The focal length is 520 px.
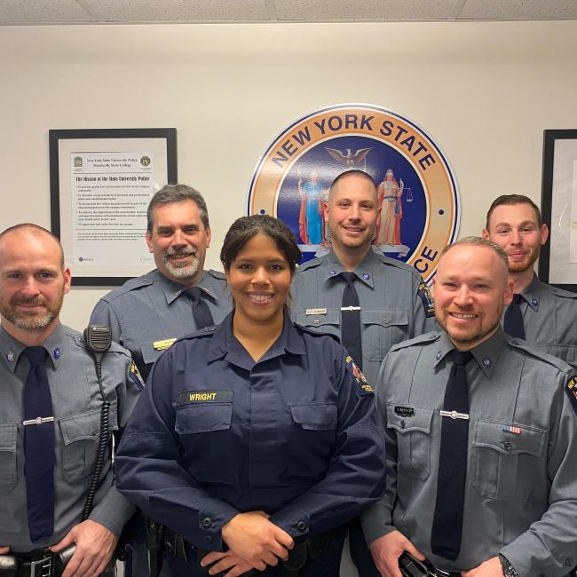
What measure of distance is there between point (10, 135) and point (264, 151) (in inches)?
55.2

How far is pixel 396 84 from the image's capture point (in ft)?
9.21

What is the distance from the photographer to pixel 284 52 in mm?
2797

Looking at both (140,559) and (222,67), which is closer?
(140,559)

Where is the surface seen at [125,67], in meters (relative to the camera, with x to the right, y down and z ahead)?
(-0.88, -1.20, 2.84)

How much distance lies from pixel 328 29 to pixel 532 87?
1.12 m

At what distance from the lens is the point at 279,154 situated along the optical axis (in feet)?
9.39

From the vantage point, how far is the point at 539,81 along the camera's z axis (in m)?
2.79

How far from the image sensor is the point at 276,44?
2.79 meters

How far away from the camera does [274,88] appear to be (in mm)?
2822

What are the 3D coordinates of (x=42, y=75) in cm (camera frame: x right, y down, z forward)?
(-134, -116, 286)

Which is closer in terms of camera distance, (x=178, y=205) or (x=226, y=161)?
(x=178, y=205)

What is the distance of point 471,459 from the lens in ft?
5.20

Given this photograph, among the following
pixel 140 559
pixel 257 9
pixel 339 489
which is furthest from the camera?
pixel 257 9

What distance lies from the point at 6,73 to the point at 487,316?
2789mm

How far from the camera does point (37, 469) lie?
1.61 m

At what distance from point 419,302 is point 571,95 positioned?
147 centimetres

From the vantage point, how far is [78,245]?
2904 millimetres

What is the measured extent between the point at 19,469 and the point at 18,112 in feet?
6.84

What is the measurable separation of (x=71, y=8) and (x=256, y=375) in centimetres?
224

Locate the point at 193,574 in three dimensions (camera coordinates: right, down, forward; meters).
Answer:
(-0.28, 0.84, 1.55)

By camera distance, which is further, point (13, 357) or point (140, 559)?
point (140, 559)

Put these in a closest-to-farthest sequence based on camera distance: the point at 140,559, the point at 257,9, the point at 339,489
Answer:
the point at 339,489 → the point at 140,559 → the point at 257,9
